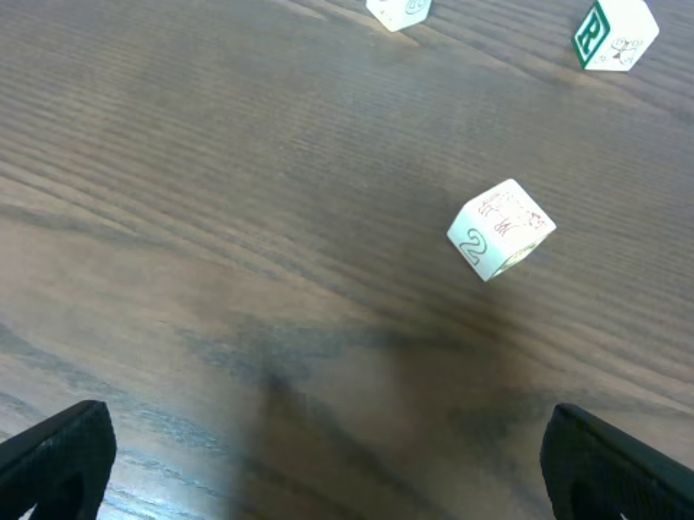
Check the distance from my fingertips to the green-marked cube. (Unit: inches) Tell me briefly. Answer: Measured from the fingertips, the green-marked cube is 11.8 inches away.
